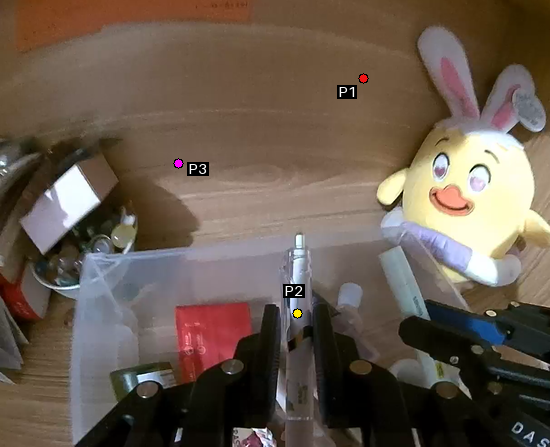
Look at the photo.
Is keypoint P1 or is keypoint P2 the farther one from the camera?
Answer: Keypoint P1.
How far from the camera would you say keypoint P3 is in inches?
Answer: About 9.8 inches.
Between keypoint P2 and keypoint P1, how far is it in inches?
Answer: About 9.2 inches.
